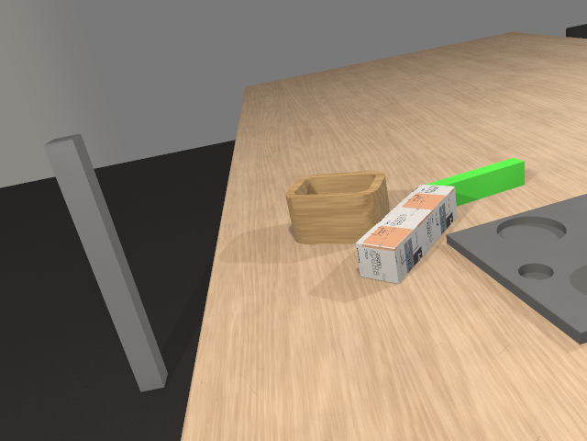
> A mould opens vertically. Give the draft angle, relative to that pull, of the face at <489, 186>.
approx. 0 deg
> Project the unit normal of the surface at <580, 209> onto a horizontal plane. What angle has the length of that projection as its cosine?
approx. 90 deg
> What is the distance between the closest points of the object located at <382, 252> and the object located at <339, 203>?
approx. 1.5 cm
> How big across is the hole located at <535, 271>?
approx. 2.2 cm
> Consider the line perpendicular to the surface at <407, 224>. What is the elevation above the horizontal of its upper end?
approx. 89 deg
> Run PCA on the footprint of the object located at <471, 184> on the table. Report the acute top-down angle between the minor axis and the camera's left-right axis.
approx. 77 deg
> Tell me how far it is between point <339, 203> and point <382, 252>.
approx. 8.1 cm
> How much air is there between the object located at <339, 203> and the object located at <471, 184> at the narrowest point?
approx. 3.4 cm
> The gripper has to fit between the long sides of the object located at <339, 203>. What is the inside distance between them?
approx. 4.5 cm
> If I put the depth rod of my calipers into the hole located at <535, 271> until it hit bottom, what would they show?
approx. 0.8 cm
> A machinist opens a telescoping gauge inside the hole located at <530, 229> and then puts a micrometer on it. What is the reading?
approx. 5.0 cm
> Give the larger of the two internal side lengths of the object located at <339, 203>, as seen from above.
approx. 7.1 cm
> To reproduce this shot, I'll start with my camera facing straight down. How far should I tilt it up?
approx. 67 deg
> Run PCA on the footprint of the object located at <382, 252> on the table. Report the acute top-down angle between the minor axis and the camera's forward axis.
approx. 53 deg
